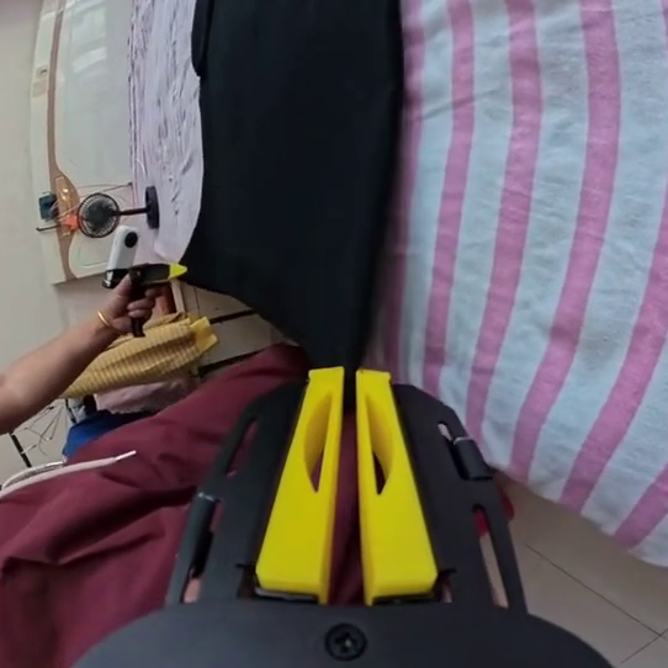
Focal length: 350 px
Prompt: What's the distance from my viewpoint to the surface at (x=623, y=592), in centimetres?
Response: 66.6 centimetres

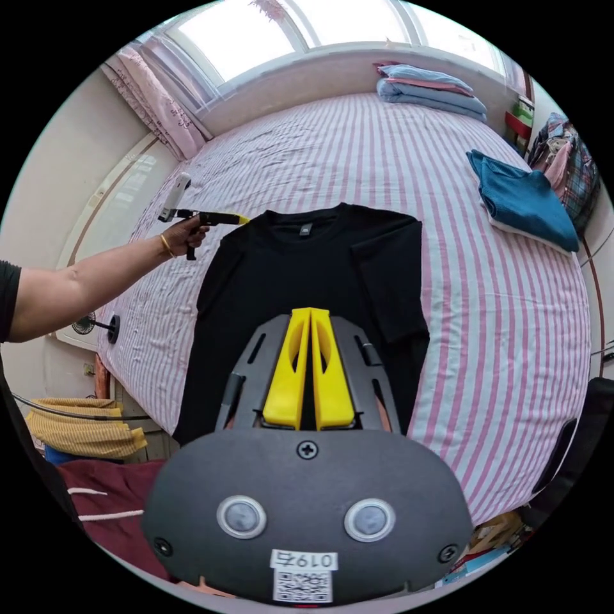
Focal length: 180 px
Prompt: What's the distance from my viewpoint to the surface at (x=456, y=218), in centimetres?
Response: 36.4 centimetres

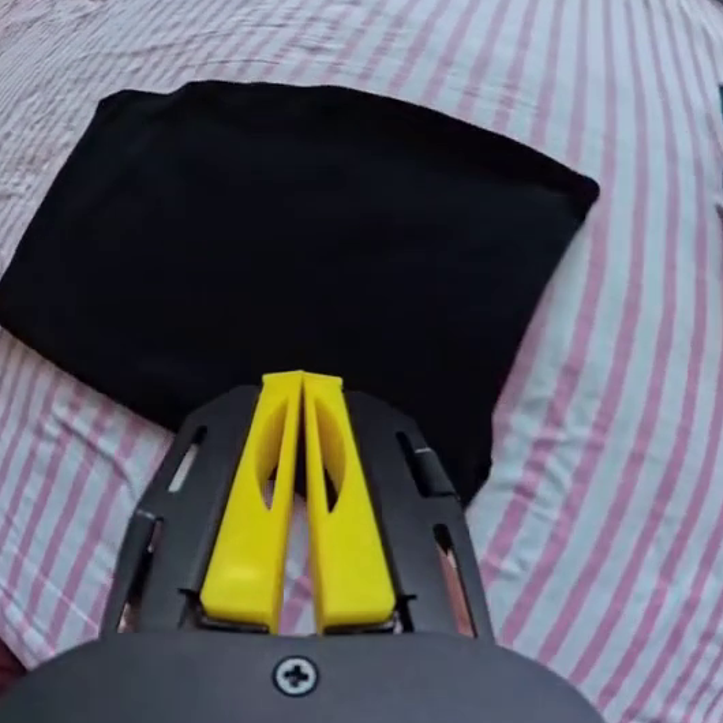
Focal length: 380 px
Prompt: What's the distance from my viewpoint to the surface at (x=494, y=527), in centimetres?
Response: 31.2 centimetres

